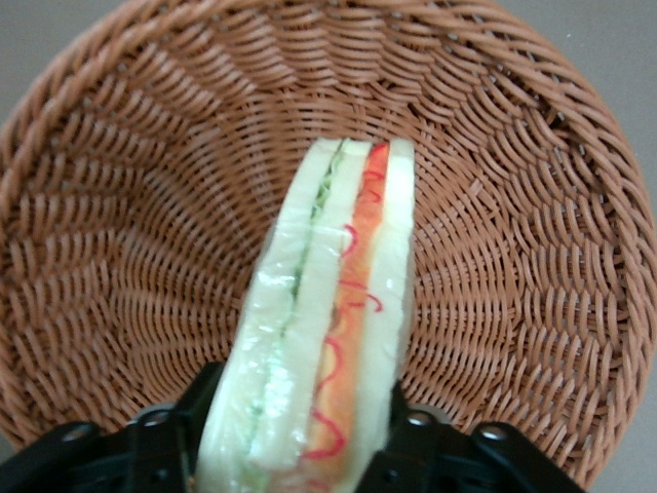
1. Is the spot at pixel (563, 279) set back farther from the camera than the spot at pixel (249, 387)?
Yes
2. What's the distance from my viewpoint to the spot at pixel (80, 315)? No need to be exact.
The z-distance from the camera to the spot at pixel (80, 315) is 200 millimetres.
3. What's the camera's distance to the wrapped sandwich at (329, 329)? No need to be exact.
The estimated depth of the wrapped sandwich at (329, 329) from the camera is 129 millimetres.
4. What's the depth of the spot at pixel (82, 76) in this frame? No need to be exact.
Looking through the camera, the spot at pixel (82, 76) is about 147 millimetres away.
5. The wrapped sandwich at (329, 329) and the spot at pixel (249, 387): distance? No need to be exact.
The spot at pixel (249, 387) lies at a distance from the wrapped sandwich at (329, 329) of about 30 millimetres.
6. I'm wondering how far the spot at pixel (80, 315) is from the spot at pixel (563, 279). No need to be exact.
The spot at pixel (563, 279) and the spot at pixel (80, 315) sit about 240 millimetres from each other.
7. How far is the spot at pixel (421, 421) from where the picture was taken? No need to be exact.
The spot at pixel (421, 421) has a depth from the camera of 111 millimetres.
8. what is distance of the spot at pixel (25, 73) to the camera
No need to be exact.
The spot at pixel (25, 73) appears at a camera distance of 202 millimetres.
